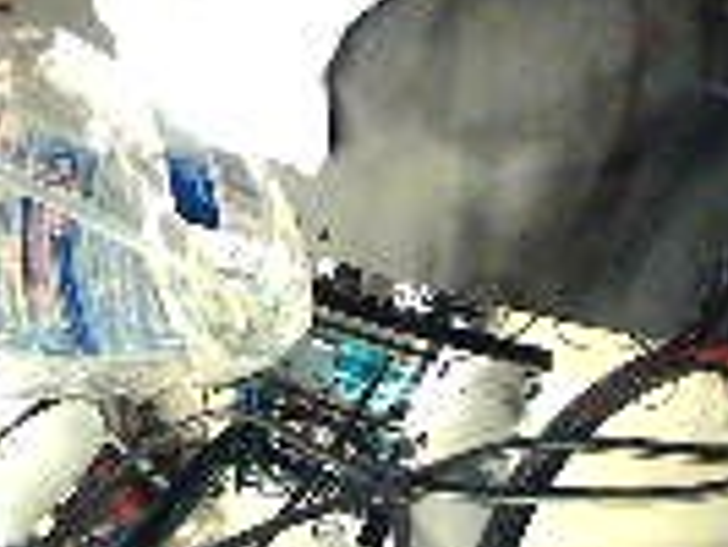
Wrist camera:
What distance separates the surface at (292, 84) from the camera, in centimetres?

Depth: 31 centimetres.

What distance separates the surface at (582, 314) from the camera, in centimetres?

Depth: 35 centimetres.

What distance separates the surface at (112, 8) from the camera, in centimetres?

Depth: 29 centimetres.

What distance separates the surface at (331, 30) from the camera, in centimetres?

Depth: 29 centimetres.

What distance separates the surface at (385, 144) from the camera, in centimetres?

Depth: 34 centimetres.

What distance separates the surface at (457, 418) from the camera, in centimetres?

Depth: 48 centimetres.

